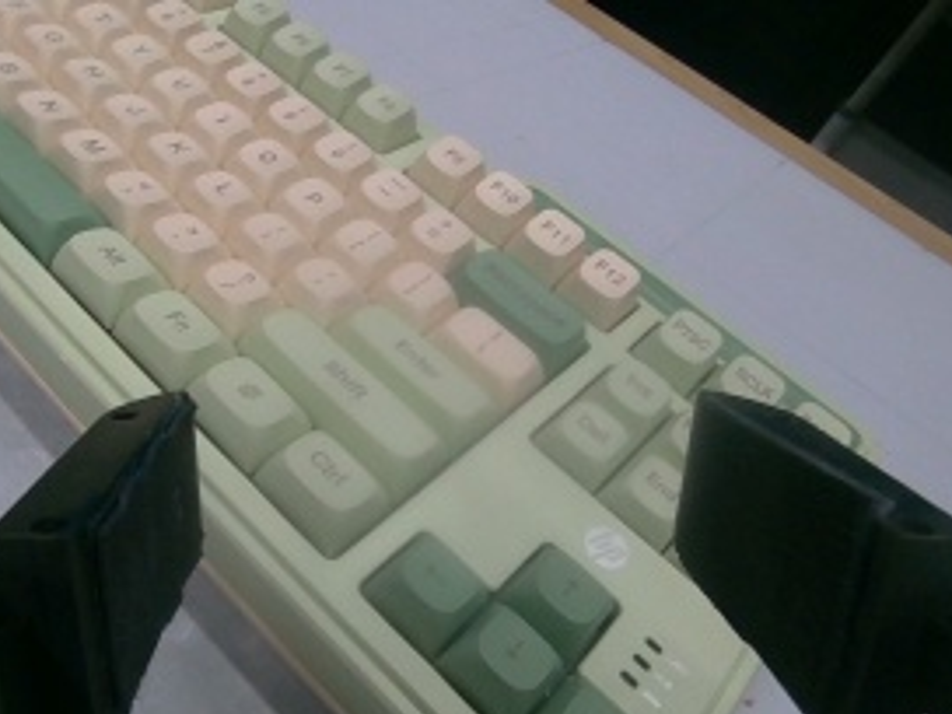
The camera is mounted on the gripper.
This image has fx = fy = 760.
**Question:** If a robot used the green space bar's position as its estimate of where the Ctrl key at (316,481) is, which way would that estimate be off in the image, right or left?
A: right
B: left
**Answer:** B

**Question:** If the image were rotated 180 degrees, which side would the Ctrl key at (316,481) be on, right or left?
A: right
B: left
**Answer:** A

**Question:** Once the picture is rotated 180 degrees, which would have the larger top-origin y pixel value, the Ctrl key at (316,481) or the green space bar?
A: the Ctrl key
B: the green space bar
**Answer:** B

